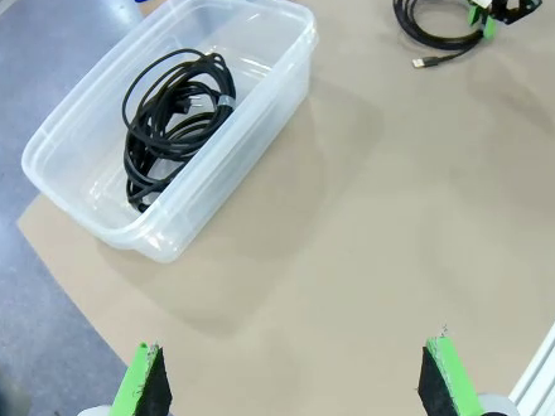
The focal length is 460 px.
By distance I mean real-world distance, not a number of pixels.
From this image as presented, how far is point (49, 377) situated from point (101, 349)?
0.238m

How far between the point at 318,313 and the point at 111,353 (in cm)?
117.3

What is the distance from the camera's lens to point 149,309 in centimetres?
47.4

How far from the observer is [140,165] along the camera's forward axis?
1.731 ft

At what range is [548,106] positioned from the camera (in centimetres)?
51.3

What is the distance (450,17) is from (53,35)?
240.2 centimetres

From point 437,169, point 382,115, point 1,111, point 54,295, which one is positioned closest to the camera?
point 437,169

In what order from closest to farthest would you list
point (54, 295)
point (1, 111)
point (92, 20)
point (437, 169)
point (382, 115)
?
point (437, 169)
point (382, 115)
point (54, 295)
point (1, 111)
point (92, 20)

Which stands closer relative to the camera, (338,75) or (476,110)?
(476,110)

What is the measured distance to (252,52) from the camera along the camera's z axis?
0.593 m

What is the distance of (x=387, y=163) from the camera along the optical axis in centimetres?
50.9

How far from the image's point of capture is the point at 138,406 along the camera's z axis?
0.103m

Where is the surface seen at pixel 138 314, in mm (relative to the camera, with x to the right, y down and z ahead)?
(-152, 114, 473)

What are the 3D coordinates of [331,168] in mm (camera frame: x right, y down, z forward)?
(61, -45, 517)

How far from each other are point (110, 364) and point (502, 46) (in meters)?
1.393

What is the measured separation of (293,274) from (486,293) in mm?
199

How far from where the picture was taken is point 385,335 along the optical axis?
42.1 cm

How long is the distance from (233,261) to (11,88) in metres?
2.309

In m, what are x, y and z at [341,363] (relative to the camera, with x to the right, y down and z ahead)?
(0.060, 0.148, 0.415)

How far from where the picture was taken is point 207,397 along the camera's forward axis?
1.375 ft

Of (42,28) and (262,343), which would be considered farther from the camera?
(42,28)

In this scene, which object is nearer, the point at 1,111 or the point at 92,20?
the point at 1,111

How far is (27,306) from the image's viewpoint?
152.6 cm
